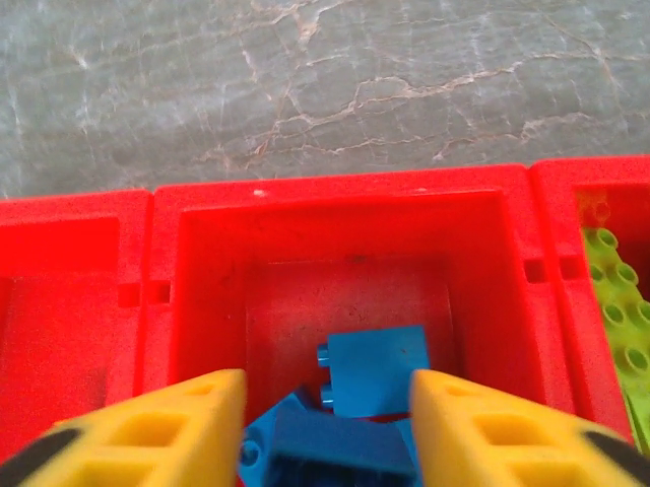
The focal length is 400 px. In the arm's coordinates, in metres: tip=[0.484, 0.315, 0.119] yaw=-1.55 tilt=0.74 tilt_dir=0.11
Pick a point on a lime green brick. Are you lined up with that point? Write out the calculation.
Lime green brick: pixel (614, 294)
Spot straight below the gripper: (344, 375)
Offset right in the picture ≈ 0.101 m
Offset up in the picture ≈ 0.029 m
Picture right, in the arm's axes = (cos(yaw), sin(yaw)) = (cos(-1.55), sin(-1.55)) = (0.021, -1.000)
Picture up, in the arm's axes = (-sin(yaw), cos(yaw)) = (1.000, 0.021)
Move = offset right × picture right + offset up × picture up = 0.101 × (0.021, -1.000) + 0.029 × (1.000, 0.021) = (0.031, -0.100) m
Target = tip + move = (0.484, 0.315) + (0.031, -0.100) = (0.515, 0.215) m
Length of the move = √(0.031² + (-0.100)²) = 0.105 m
Lined up (within 0.02 m)? 0.105 ≥ 0.02, so no
